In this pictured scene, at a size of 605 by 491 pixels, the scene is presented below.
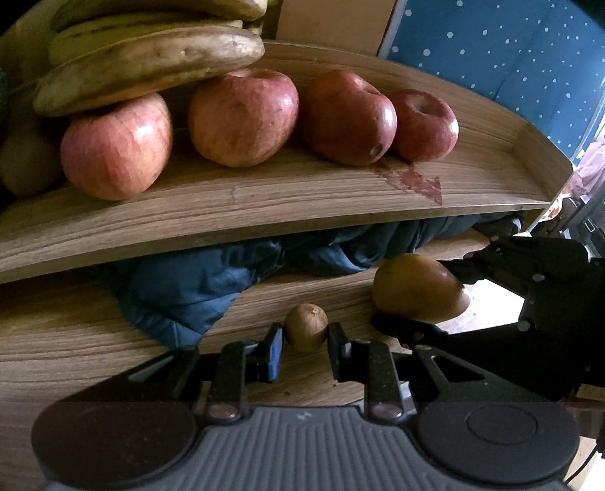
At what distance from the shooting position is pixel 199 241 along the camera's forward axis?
0.448 ft

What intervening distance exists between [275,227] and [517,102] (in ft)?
1.285

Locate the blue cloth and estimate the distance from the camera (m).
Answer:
(212, 287), 0.157 m

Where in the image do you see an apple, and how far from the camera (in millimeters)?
[117, 147], 95 millimeters

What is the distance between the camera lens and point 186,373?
0.249 feet

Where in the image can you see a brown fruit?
(27, 162)

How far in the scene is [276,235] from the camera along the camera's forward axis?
0.154 metres

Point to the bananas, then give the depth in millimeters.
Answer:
(151,64), 77 millimeters

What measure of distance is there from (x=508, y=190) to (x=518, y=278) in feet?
0.560

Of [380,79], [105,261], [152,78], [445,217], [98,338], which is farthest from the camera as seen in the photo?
[445,217]

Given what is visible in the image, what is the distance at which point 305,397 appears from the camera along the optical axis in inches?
6.18

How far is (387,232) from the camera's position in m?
0.212

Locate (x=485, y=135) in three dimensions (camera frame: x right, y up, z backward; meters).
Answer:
(0.234, 0.166, -0.283)

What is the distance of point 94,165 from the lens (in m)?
0.094

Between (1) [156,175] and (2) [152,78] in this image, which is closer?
(2) [152,78]

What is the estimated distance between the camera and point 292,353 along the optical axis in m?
0.172

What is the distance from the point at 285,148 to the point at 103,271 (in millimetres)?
148

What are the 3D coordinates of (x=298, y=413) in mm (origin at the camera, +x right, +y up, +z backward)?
(-2, -33, -56)

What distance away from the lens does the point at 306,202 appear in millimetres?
157

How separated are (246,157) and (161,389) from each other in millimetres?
123

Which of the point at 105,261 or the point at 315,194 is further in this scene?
the point at 315,194
